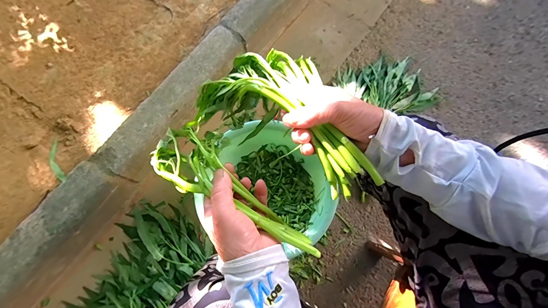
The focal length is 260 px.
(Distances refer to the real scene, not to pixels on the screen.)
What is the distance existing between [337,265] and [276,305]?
52.0 cm

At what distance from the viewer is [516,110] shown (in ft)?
2.67

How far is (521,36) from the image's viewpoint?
891 mm

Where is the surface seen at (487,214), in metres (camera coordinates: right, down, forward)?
(0.214, 0.061, 0.258)

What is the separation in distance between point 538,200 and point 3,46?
1252 millimetres

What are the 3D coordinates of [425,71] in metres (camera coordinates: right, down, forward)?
(0.504, -0.276, 0.853)

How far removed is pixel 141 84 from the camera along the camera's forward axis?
75.2 cm

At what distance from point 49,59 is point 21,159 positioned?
310 mm

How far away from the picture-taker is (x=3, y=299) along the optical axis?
548mm

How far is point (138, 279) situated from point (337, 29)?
976 millimetres

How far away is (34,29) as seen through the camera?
2.616 feet

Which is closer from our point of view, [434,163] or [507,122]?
[434,163]

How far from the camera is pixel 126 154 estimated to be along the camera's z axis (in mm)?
634

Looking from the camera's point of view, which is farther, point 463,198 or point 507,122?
point 507,122

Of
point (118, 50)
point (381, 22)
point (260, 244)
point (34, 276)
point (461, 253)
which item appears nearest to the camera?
point (260, 244)

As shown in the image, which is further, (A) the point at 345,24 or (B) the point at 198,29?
(A) the point at 345,24

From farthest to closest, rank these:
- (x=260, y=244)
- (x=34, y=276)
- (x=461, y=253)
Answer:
(x=34, y=276)
(x=461, y=253)
(x=260, y=244)

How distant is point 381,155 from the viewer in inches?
10.75

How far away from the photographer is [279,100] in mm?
294

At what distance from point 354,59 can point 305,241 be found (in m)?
0.76

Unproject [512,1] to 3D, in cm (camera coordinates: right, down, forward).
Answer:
(85.7, -54.9, 92.4)

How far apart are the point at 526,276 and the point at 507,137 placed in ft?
2.31

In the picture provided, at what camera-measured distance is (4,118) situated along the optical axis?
717mm
